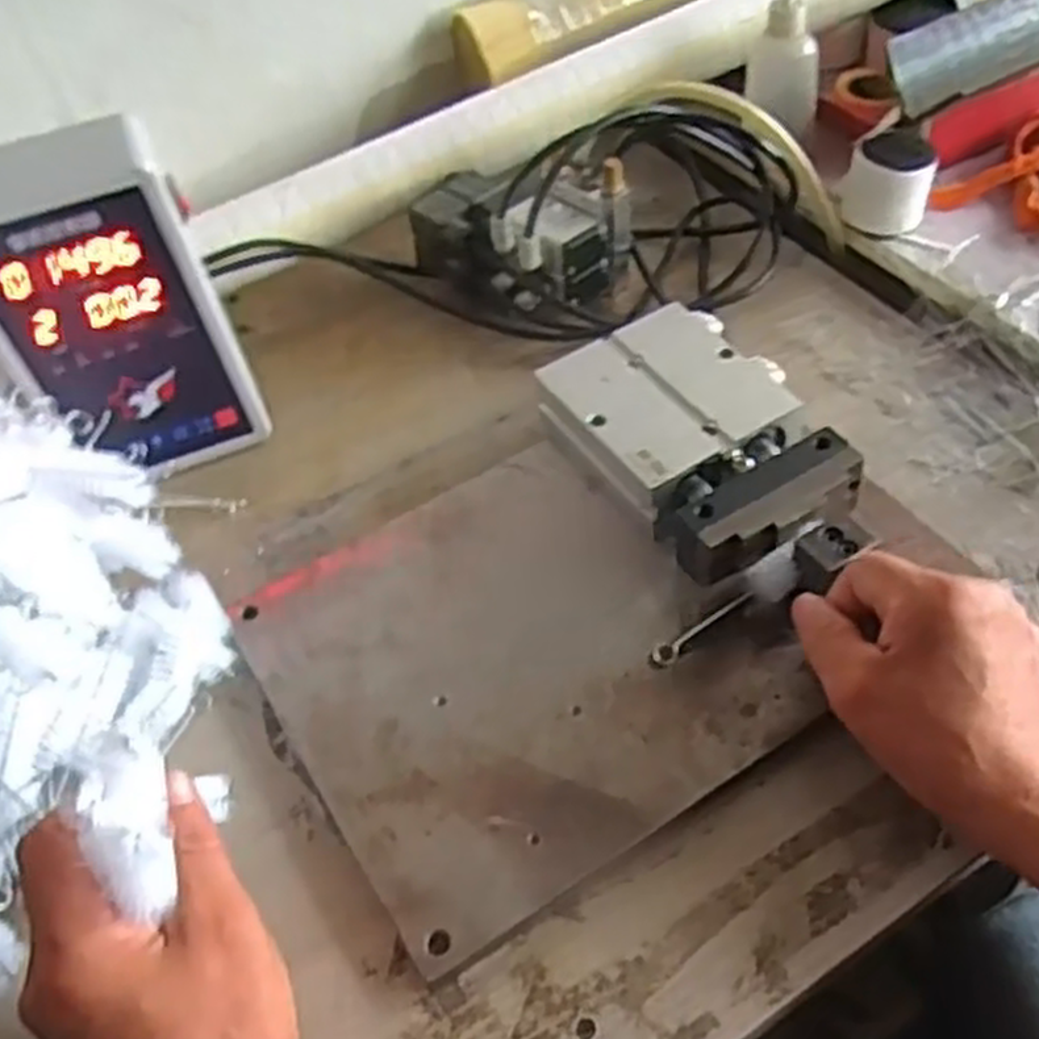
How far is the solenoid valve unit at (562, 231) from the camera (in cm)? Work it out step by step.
Opposite edges: (414, 248), (630, 228)
Real size: about 13.5 cm
Size in the image = sqrt((630 - 414)^2 + (248 - 228)^2) = 217 px
Focal length: about 1030 px
Distance from the camera = focal length * real size / size in the image = 1030 * 13.5 / 217 = 64.1 cm
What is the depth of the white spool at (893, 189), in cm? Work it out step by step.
Opposite edges: (891, 128), (891, 238)
Real size: about 7.0 cm
Size in the image = 238 - 128 = 110 px
Distance from the camera = focal length * real size / size in the image = 1030 * 7.0 / 110 = 65.5 cm
